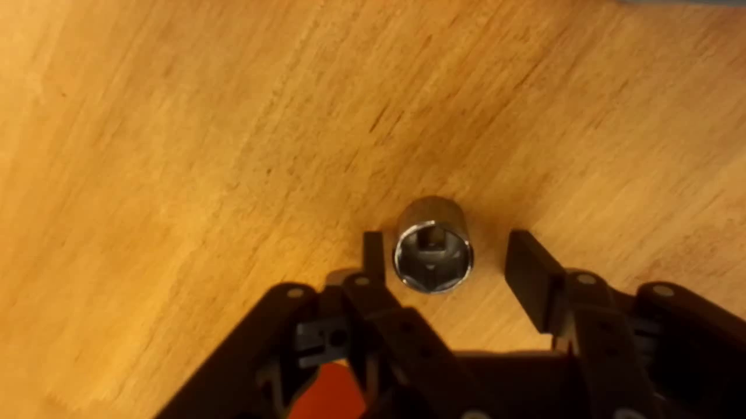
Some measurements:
Test: the small shiny metal cylinder at 433,252 width greater than 40 millimeters?
=> no
